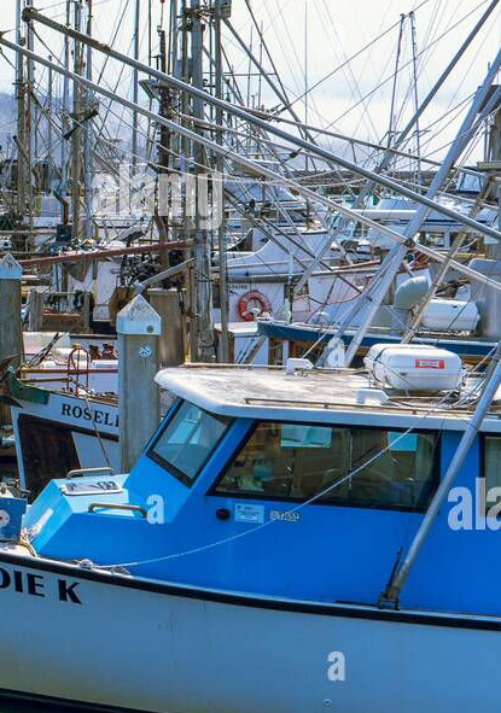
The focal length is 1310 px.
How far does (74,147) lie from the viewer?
39.8m

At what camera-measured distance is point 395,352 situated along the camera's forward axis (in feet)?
36.1

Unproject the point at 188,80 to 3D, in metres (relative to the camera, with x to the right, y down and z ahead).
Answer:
(-1.01, -4.57, 21.33)

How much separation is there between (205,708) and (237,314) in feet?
54.3

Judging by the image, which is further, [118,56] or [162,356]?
[162,356]

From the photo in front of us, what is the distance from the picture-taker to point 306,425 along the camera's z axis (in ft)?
34.2

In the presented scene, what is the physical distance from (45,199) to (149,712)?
5166 centimetres

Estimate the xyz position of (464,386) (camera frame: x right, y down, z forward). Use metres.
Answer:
(1.81, 0.25, 11.35)

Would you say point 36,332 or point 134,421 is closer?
point 134,421

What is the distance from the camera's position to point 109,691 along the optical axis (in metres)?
10.7

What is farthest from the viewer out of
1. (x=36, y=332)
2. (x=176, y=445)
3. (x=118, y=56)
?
(x=36, y=332)

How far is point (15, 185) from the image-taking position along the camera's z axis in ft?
199

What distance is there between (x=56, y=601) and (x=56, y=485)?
1.93 meters

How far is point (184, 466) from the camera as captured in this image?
11.0 meters

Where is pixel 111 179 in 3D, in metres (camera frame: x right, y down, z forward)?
(-5.59, -7.15, 52.05)

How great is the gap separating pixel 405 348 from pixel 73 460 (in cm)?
924

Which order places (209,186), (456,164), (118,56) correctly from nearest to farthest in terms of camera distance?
(118,56)
(456,164)
(209,186)

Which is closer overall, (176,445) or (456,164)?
(176,445)

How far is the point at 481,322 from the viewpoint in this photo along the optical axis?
721 inches

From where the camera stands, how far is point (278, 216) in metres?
35.0

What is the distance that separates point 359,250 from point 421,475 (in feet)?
77.9

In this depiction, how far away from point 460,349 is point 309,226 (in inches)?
550

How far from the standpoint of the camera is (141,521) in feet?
35.7
